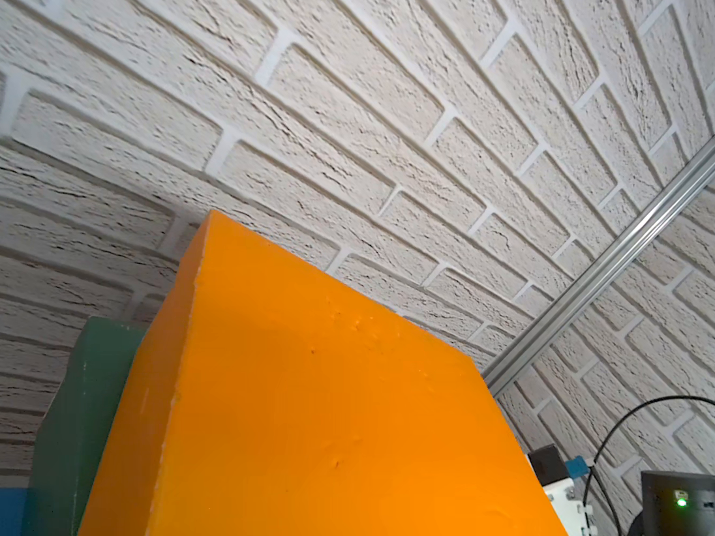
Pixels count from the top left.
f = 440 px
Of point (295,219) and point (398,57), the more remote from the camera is point (295,219).
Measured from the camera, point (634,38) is 0.49 metres away.
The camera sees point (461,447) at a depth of 0.26 metres.
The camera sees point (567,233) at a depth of 0.65 metres.
